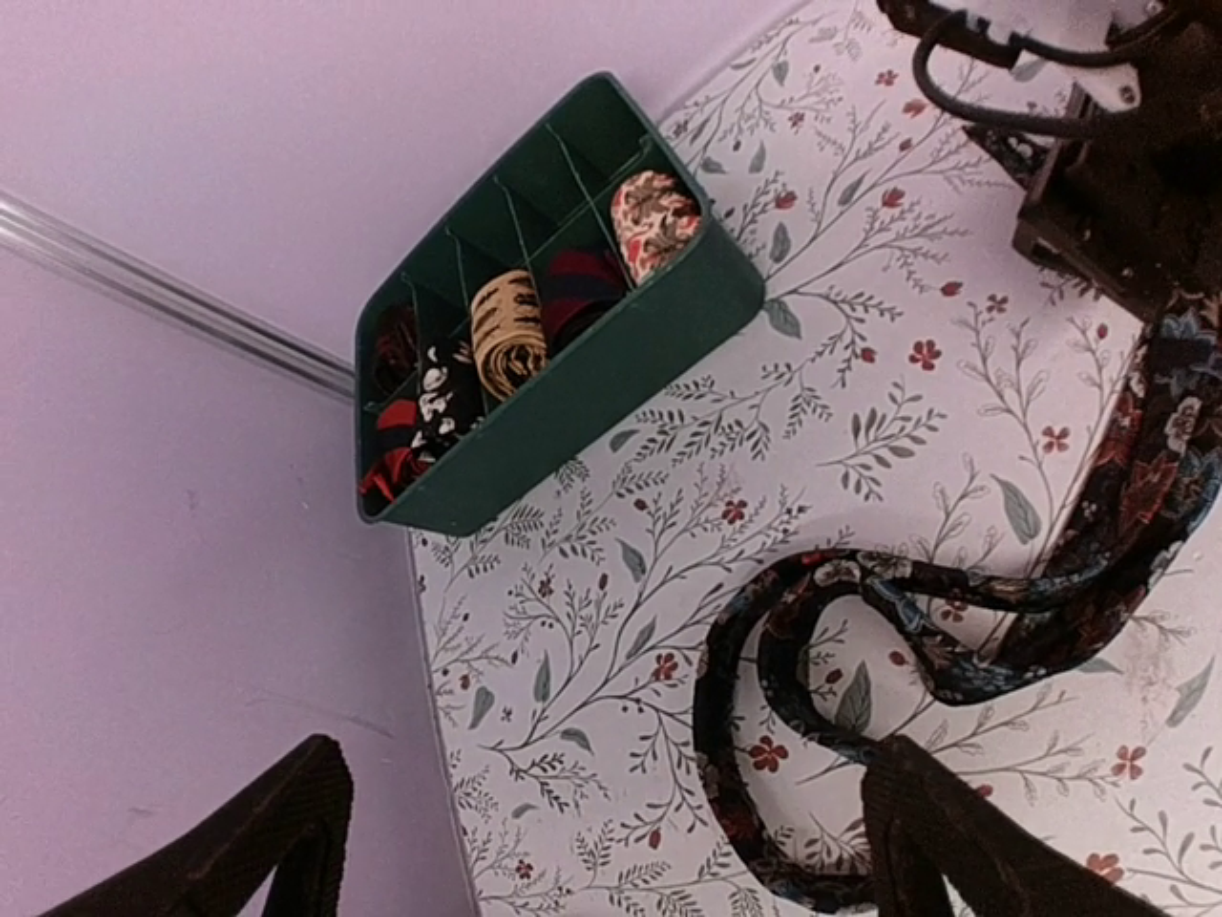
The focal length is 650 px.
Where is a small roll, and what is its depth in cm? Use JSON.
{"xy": [655, 218], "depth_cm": 33.2}
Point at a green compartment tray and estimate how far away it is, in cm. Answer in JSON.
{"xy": [541, 201], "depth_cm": 49.8}
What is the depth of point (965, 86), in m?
0.316
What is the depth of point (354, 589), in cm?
52.5
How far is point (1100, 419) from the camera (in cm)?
22.6
